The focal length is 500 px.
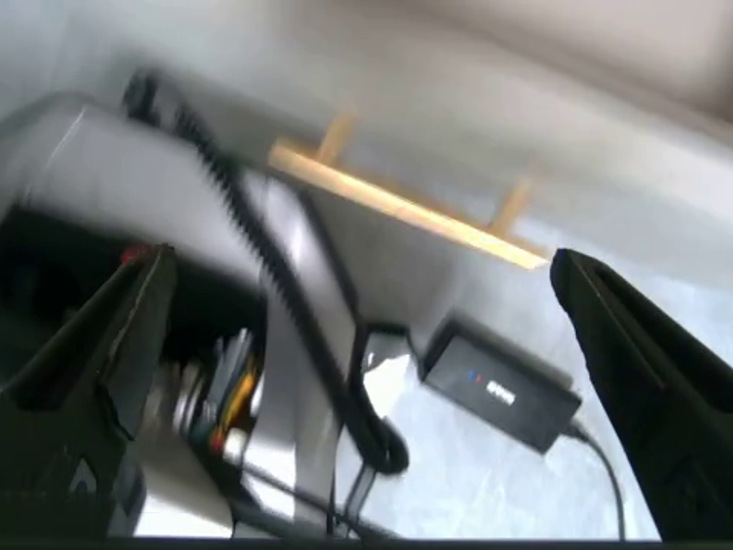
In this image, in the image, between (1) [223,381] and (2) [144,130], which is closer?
(2) [144,130]

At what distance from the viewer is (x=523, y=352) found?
2.635 ft

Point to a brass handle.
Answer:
(410, 205)

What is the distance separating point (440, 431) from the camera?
2.743ft

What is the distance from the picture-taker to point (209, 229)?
18.51 inches

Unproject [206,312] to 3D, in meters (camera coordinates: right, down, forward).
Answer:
(-0.161, 0.038, 0.493)

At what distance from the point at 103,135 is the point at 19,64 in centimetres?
38.0

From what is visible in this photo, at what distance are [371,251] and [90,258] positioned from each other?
16.04 inches

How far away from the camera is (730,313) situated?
71.3 cm

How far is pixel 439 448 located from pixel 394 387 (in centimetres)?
13.3

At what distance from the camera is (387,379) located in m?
0.82

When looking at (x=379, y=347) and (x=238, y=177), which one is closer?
(x=238, y=177)

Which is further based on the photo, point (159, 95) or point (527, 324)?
point (527, 324)

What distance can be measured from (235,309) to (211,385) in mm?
211

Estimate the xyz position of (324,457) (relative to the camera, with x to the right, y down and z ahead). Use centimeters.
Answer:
(-4.6, 19.6, 53.2)

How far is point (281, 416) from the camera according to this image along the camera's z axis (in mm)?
513

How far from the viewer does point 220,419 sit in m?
0.66

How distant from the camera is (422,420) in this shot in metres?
0.83
